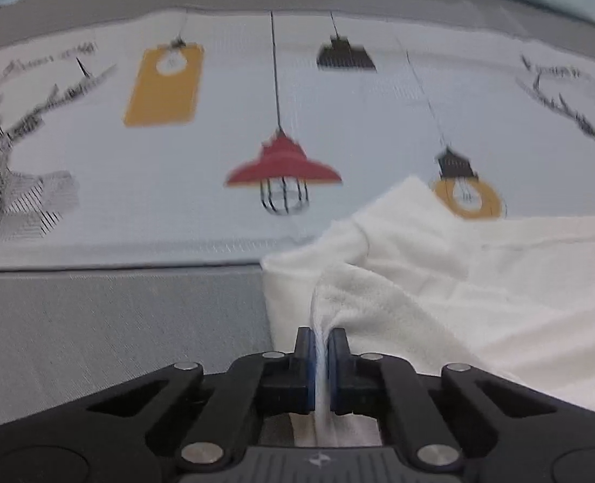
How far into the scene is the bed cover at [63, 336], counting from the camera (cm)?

21.1

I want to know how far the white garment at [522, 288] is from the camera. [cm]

24.0

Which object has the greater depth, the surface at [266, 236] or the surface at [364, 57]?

surface at [364, 57]

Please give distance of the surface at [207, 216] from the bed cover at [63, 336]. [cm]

12.4

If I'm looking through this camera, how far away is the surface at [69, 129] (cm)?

29.7

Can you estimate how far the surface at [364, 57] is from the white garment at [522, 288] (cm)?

27.1

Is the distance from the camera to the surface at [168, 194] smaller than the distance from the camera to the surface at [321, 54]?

yep

